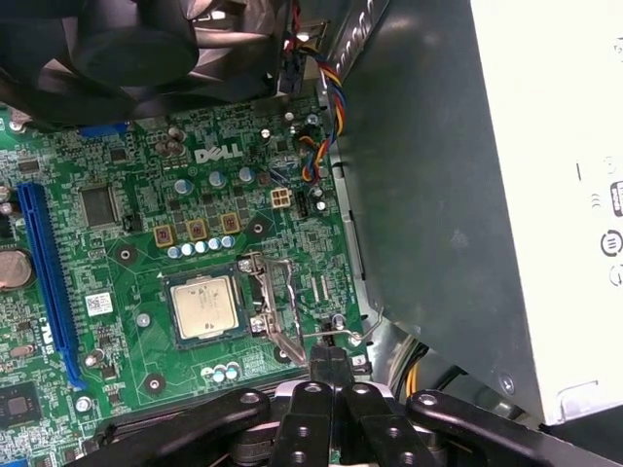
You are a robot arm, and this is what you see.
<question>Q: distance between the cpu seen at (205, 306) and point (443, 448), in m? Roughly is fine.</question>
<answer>0.15m</answer>
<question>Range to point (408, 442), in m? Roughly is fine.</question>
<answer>0.09m</answer>
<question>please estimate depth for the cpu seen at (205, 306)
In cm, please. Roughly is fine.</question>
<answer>21cm</answer>
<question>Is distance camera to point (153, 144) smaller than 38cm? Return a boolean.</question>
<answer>True</answer>
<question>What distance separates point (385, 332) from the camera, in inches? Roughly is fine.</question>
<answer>10in</answer>
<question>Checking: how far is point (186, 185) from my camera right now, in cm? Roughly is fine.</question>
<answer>21cm</answer>
